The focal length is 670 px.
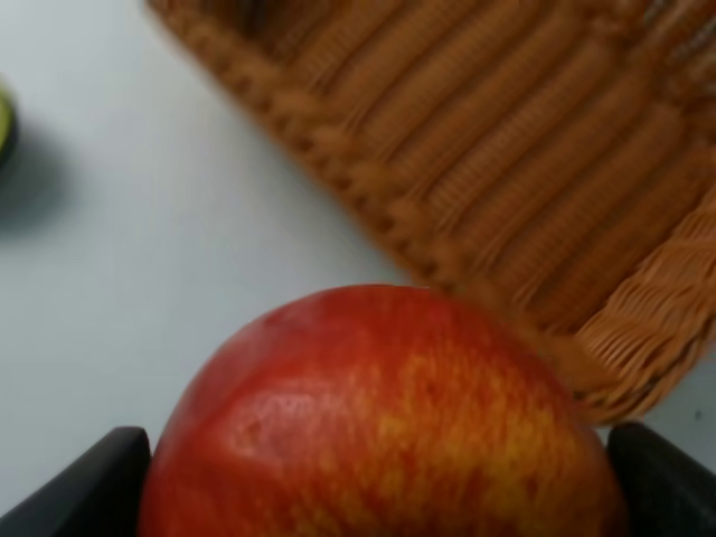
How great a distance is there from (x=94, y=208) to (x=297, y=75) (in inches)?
4.75

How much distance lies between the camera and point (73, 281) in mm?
333

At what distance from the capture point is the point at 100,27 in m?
0.350

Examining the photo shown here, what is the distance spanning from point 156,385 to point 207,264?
6.3 centimetres

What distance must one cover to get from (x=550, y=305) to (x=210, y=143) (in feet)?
0.609

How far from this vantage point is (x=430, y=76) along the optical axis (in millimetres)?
335

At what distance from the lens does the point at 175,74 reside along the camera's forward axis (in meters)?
0.347

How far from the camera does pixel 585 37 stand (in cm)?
33.9

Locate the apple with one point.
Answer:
[380, 425]

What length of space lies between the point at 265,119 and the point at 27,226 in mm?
142

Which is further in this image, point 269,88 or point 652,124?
point 652,124

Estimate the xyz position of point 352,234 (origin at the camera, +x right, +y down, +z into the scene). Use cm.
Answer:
(-0.1, -2.0, 34.0)

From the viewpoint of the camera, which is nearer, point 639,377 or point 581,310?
point 639,377

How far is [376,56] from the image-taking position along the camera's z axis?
0.337m

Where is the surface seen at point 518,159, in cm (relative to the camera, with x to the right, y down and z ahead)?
(7.9, -5.6, 32.9)

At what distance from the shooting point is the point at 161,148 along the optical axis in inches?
13.47

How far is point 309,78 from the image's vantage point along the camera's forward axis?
1.105 feet
